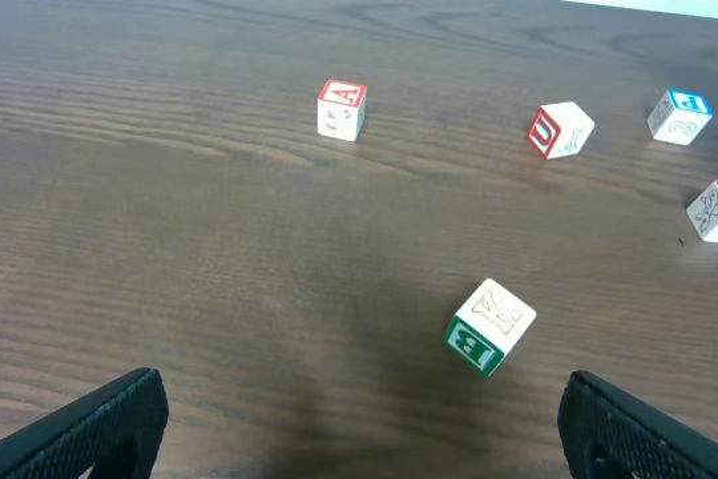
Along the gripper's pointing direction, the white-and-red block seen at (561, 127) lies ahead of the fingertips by 24 cm.
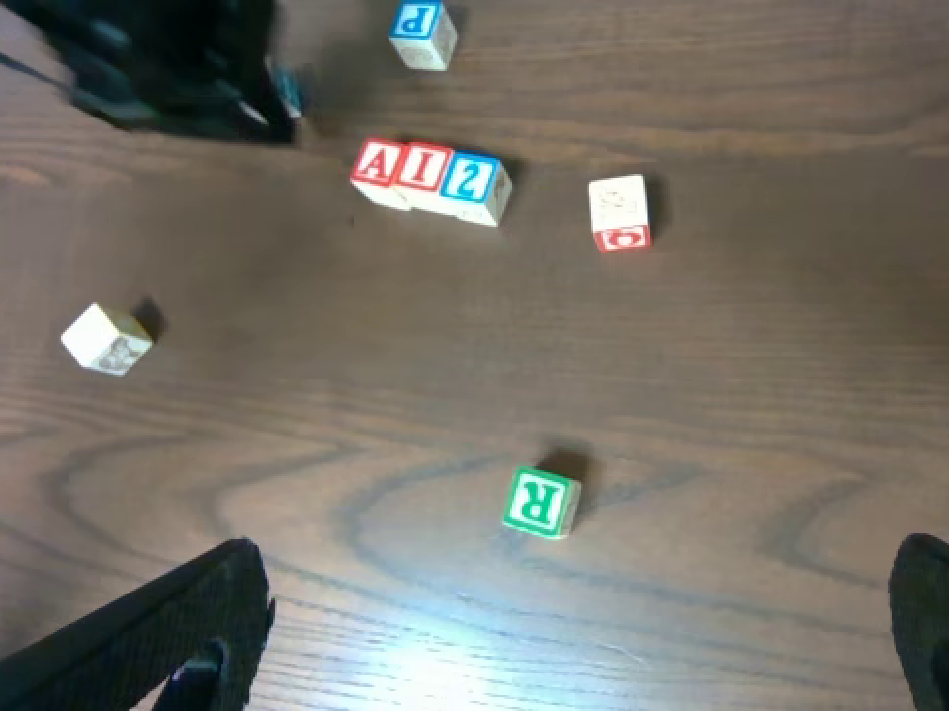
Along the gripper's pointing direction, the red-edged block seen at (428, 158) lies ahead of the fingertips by 32 cm.
